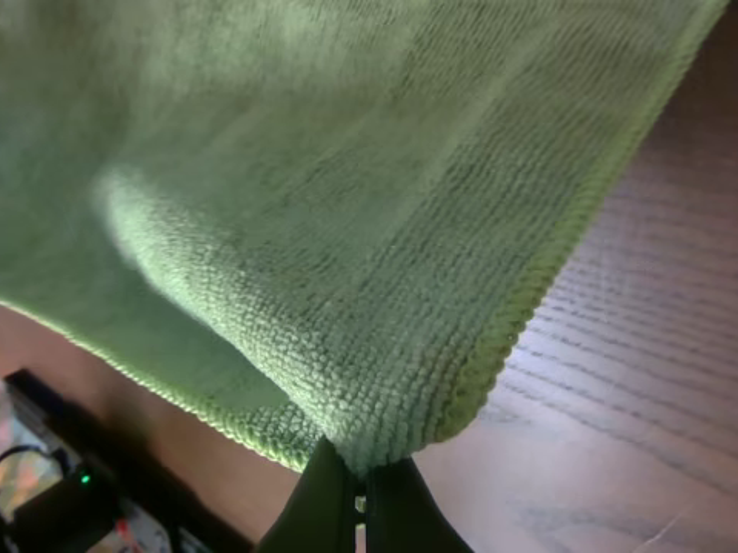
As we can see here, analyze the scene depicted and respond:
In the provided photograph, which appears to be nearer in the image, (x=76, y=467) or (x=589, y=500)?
(x=589, y=500)

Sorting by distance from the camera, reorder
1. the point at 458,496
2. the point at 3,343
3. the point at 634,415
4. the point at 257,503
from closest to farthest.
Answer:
the point at 634,415
the point at 458,496
the point at 257,503
the point at 3,343

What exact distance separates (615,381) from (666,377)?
1.5 cm

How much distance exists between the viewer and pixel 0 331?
1.768 feet

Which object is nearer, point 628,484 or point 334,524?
point 334,524

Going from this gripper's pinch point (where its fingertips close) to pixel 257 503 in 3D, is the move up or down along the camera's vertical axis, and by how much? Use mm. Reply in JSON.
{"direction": "down", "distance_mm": 119}

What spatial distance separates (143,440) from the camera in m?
0.411

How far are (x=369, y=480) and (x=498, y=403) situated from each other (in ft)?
0.441

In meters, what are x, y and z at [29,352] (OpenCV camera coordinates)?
(-0.353, 0.079, 0.504)

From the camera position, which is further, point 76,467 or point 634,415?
point 76,467

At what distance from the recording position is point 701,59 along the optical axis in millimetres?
124

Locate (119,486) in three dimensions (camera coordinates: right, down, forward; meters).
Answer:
(-0.208, 0.174, 0.406)

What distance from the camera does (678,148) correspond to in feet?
0.438

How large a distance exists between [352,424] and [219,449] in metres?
0.292

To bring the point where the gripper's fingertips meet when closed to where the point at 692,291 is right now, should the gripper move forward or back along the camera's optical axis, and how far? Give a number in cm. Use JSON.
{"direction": "forward", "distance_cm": 4.9}

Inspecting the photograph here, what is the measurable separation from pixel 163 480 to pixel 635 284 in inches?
15.73

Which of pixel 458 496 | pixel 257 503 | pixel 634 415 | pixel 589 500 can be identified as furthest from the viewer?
pixel 257 503

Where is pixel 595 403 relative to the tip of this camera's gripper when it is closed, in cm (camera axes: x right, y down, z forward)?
(8.1, 0.9, 7.7)

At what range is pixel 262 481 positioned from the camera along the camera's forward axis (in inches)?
12.64

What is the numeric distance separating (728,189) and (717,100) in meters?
0.023

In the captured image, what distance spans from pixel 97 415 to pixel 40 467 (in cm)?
9.0

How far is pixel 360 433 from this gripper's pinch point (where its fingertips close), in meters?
0.014

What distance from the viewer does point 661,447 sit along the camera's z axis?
165mm

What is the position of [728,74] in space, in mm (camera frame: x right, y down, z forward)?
(87, -49, 123)

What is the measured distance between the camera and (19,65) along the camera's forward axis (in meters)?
0.219

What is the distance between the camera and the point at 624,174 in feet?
0.467

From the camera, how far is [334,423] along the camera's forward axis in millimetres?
83
